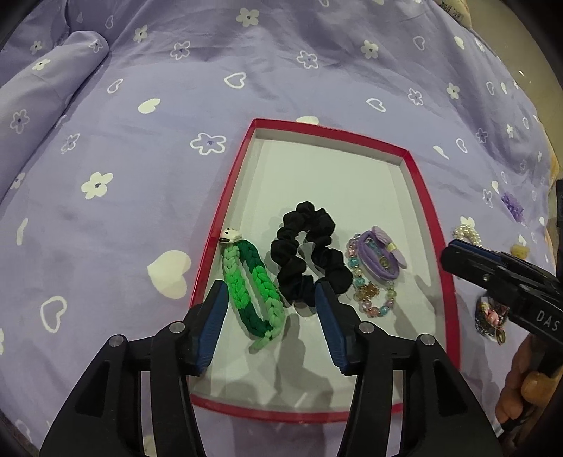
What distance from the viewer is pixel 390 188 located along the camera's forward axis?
0.230 meters

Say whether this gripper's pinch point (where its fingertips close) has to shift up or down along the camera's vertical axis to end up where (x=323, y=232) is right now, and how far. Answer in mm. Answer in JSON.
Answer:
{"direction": "up", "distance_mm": 34}

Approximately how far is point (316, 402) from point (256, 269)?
0.113 m

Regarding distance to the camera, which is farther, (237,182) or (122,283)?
(237,182)

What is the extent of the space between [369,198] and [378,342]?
185 millimetres

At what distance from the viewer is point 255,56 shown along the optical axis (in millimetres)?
282

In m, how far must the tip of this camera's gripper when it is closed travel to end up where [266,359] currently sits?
0.056

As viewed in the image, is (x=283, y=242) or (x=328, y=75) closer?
(x=283, y=242)

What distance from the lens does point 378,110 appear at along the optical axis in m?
0.293

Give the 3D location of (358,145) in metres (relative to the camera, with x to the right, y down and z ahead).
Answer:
(0.110, -0.110, 0.246)

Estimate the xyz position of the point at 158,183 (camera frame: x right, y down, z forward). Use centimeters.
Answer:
(-11.5, -4.9, 19.6)

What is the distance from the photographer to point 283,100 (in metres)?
0.283

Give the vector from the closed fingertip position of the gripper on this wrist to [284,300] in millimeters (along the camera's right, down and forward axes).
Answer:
(10, 17, 28)

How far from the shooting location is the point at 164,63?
0.911 feet

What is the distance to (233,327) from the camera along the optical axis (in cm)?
14.4

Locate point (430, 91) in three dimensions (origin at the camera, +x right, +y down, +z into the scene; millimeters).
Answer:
(359, -318, 314)

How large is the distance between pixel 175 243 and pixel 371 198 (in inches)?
7.95

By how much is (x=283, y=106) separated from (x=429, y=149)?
0.826 feet

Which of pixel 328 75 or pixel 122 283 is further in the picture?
pixel 328 75

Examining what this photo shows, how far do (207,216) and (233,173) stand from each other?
46mm

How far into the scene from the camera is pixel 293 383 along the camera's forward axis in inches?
4.96

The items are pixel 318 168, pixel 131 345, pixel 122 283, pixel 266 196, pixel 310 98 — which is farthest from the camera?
pixel 310 98

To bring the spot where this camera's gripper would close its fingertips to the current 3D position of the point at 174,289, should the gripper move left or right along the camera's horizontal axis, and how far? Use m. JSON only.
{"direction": "left", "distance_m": 0.075}

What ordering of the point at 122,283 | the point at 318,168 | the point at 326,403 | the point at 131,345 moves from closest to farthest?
the point at 131,345
the point at 326,403
the point at 122,283
the point at 318,168

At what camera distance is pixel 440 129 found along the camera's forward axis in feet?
1.024

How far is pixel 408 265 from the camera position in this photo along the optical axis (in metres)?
0.180

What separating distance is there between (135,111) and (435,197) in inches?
17.84
